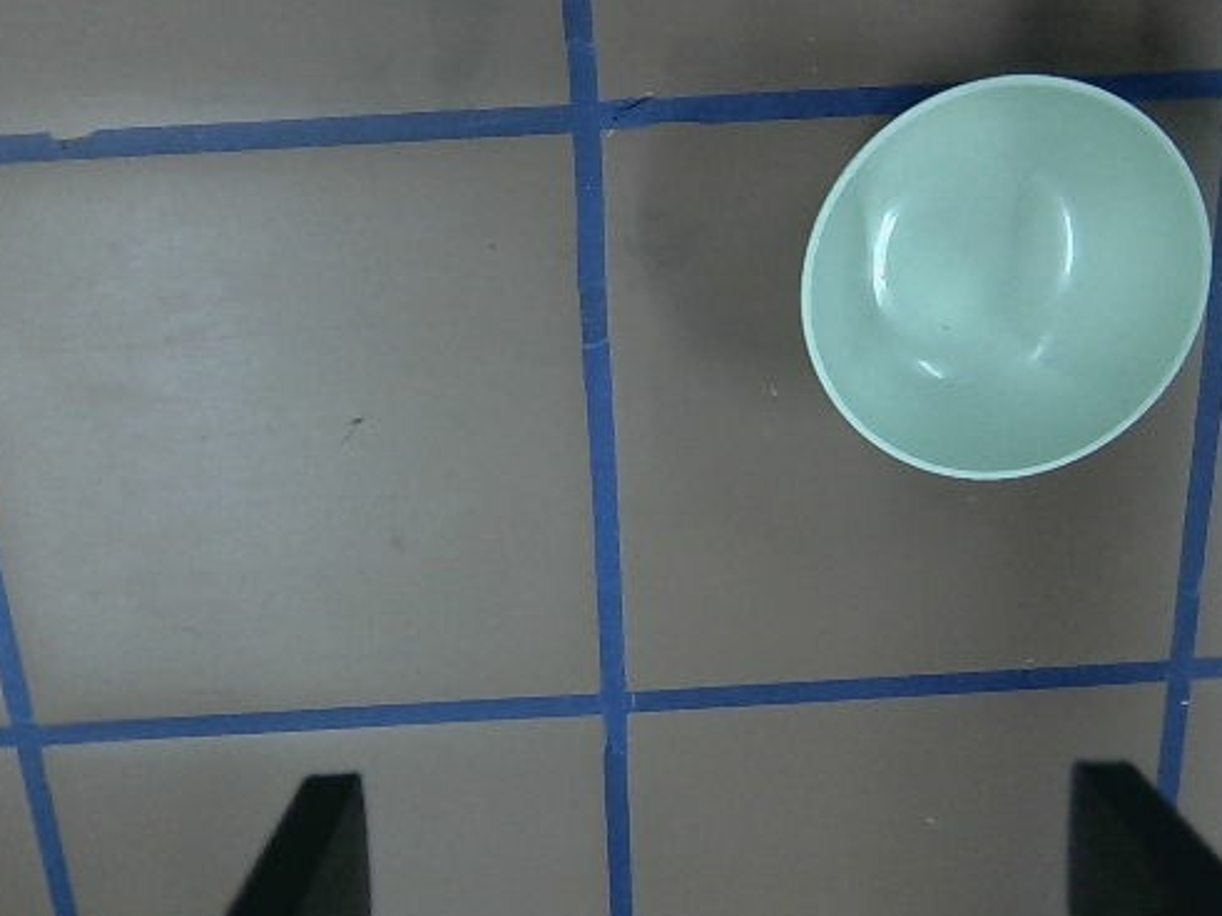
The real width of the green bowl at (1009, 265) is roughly 13.6 cm.
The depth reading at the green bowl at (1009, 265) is 43.2 cm.
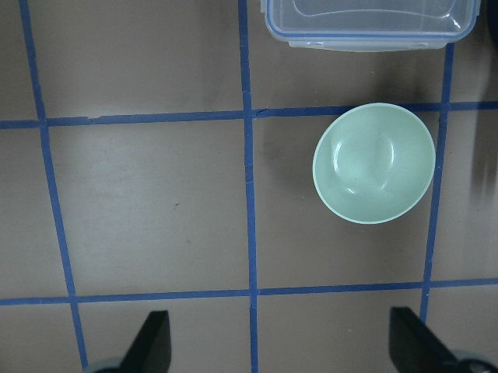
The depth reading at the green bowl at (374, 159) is 44.9 cm.
